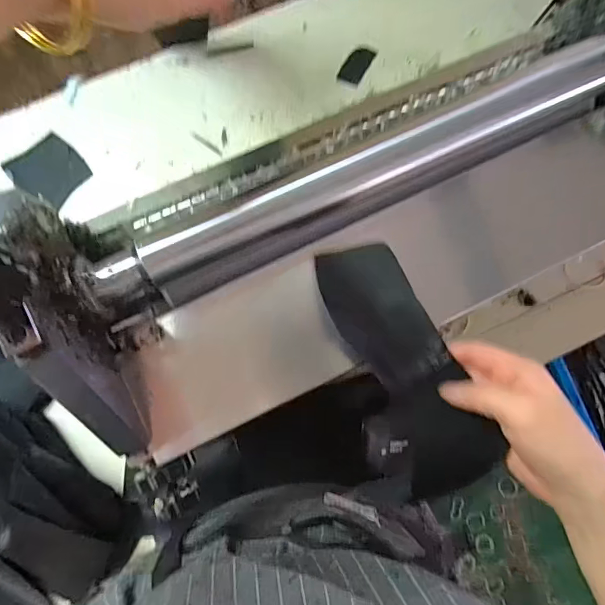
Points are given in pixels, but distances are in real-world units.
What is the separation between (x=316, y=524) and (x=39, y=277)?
29.7 cm

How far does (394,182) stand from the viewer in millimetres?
340

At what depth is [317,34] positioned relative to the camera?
56.3cm

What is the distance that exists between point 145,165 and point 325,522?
436mm

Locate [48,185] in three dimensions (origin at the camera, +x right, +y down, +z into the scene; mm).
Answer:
(-296, -137, 524)

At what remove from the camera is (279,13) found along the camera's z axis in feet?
1.848

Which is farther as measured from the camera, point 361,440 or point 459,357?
point 361,440

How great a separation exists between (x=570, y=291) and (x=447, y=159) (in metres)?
0.316

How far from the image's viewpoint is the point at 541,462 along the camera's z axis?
270 mm

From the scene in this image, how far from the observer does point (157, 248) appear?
30.4 centimetres

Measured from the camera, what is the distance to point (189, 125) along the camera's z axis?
53.7 cm

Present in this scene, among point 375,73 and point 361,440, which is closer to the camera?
point 361,440

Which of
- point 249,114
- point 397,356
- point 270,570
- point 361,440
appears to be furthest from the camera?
point 249,114

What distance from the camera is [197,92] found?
1.779 ft

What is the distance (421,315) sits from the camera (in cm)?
32.9

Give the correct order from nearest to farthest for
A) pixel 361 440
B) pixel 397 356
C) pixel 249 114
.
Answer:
pixel 397 356 → pixel 361 440 → pixel 249 114

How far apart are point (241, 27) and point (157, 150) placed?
18.9 cm

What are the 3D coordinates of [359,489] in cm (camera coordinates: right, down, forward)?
(6.0, 19.9, 47.8)

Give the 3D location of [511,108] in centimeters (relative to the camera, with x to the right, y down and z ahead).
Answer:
(15.9, -14.8, 34.2)

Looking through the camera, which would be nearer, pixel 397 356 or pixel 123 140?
pixel 397 356

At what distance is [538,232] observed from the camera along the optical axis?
0.574 m

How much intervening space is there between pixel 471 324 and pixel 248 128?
1.184ft

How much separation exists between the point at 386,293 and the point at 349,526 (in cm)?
21.3
